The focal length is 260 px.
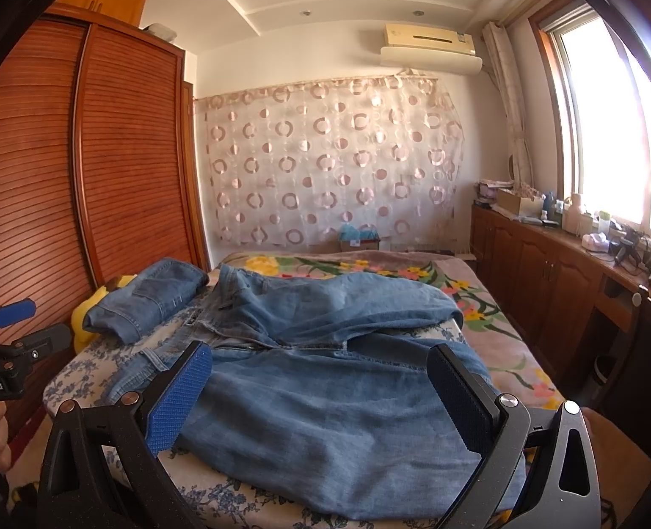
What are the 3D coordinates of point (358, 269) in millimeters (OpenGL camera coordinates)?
(173, -25, -1349)

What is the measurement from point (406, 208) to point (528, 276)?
1.147 m

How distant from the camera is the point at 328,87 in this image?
5.915 ft

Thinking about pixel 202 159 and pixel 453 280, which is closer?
pixel 453 280

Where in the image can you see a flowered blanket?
(368, 267)

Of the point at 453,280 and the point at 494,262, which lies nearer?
the point at 453,280

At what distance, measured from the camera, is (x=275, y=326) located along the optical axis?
0.398 metres

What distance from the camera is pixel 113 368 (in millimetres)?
297

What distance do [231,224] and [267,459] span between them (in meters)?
2.337

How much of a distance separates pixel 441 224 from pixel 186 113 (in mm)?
2484

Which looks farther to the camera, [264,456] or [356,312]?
[356,312]

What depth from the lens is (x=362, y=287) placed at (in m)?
0.495

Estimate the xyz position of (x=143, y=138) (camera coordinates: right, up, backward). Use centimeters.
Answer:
(-84.3, 59.4, -88.8)

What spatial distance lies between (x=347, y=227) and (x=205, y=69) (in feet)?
6.997

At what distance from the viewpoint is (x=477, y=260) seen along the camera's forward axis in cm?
197.9

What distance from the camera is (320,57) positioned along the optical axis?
1721mm

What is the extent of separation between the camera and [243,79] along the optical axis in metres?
1.836

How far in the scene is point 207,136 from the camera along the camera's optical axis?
2023 mm
